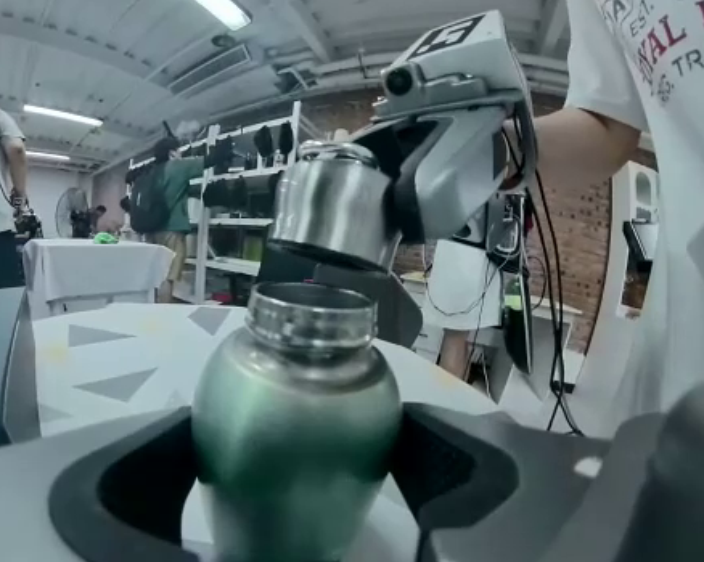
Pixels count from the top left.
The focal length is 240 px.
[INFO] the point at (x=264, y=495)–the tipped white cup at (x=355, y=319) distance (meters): no tipped white cup in view
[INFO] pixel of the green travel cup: (x=293, y=408)
